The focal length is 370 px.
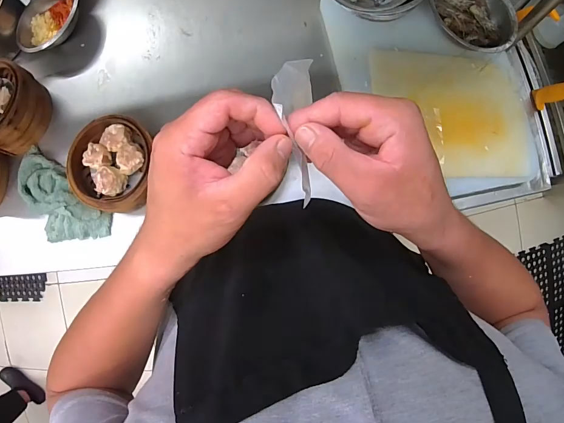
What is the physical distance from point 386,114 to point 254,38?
45.2 centimetres

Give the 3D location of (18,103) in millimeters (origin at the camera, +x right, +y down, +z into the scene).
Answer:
(-410, -167, 459)

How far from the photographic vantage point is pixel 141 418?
194 millimetres

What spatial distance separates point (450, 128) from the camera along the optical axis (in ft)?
1.778

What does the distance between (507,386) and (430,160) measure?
0.155 meters

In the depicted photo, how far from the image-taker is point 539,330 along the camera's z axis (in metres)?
0.282

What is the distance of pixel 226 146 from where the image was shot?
0.260 metres

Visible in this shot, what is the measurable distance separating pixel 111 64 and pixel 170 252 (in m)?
0.503

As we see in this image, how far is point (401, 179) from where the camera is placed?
0.716 feet

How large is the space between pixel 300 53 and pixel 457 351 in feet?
1.730

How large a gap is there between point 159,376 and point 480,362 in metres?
0.213

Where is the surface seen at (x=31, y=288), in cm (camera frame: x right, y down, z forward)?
(-110.8, 36.7, 137.6)

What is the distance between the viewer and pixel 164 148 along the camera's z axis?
212 mm

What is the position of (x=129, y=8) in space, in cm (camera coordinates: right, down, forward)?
(-28.3, -38.3, 58.7)

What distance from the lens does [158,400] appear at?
0.204m

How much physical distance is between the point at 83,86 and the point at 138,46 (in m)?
0.125

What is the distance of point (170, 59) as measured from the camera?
578 mm

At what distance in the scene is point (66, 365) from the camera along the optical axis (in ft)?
0.937
